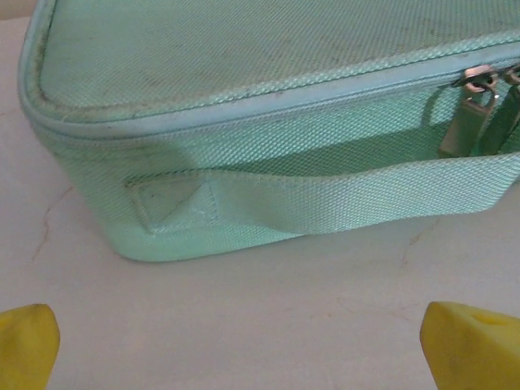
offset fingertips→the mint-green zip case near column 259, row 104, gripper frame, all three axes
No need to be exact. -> Right by 1 centimeter, up by 5 centimeters and forward by 4 centimeters.
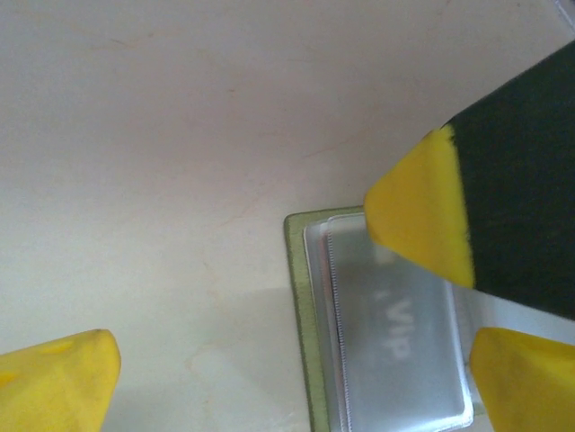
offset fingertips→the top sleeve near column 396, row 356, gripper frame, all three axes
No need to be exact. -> Right by 4 centimeters, down by 5 centimeters and forward by 4 centimeters.
